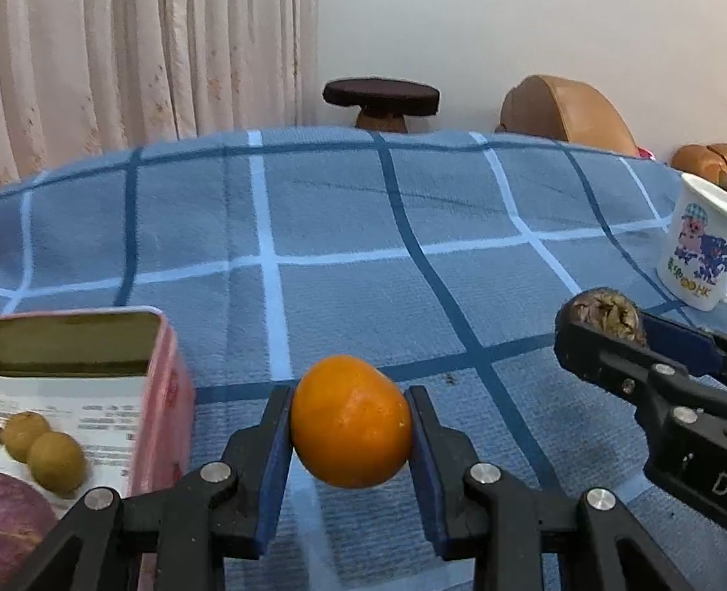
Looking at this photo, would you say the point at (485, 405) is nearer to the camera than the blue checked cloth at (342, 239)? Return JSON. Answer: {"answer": true}
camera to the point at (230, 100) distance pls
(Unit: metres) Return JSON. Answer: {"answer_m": 1.501}
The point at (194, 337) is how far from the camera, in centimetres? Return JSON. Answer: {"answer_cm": 20.7}
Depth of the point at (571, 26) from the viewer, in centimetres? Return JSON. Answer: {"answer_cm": 171.0}
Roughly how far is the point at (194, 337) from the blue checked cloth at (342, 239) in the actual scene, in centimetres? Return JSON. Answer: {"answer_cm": 12.8}
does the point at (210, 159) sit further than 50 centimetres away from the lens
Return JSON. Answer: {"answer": false}
